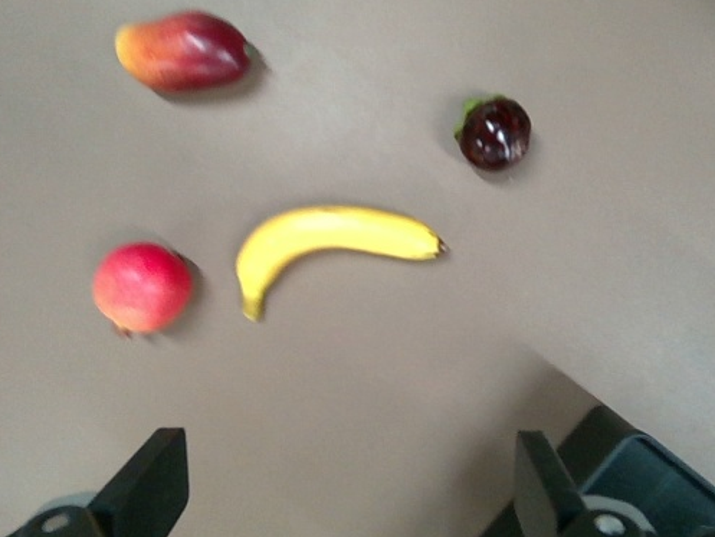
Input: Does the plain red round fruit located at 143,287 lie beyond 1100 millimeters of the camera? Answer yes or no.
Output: No.
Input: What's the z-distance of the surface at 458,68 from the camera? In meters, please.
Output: Estimated at 0.486 meters.
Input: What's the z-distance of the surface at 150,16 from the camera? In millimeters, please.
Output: Depth: 528 millimeters.
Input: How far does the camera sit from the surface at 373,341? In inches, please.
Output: About 20.3 inches.
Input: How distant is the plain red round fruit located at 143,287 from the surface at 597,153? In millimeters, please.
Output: The distance is about 407 millimeters.
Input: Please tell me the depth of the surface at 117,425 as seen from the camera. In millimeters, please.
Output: It's roughly 563 millimeters from the lens.
